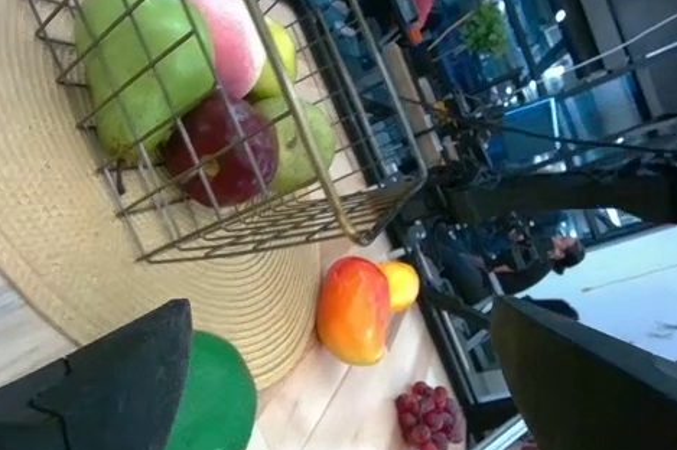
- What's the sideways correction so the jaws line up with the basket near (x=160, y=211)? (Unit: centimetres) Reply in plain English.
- The sideways correction needed to align the end effector with the basket near (x=160, y=211) is 9.5 centimetres left.
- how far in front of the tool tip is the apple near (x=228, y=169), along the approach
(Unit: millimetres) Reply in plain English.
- Looking down the gripper's axis, the fingertips are behind the apple near (x=228, y=169) by 179 millimetres.
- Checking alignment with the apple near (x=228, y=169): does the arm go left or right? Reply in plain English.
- To reach the apple near (x=228, y=169), the hand has to go left.
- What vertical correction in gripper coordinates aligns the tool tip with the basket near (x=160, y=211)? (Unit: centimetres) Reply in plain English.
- The gripper's vertical error to the basket near (x=160, y=211), expressed in its own frame, is 2.7 centimetres down.
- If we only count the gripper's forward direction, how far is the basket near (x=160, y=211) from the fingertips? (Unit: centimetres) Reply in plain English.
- The gripper's remaining advance to be level with the basket near (x=160, y=211) is 17.7 centimetres.
